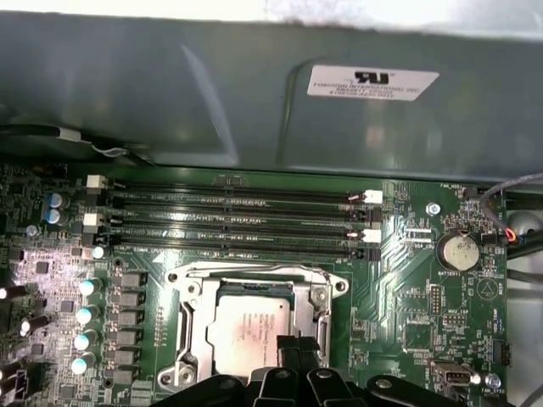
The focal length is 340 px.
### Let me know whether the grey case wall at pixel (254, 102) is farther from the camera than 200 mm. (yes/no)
no

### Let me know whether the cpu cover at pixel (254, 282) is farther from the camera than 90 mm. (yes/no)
yes

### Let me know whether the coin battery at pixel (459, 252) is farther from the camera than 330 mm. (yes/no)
no

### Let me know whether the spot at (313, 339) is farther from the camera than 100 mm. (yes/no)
yes

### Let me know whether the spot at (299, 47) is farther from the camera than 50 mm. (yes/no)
yes

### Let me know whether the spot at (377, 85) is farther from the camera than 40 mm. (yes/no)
yes

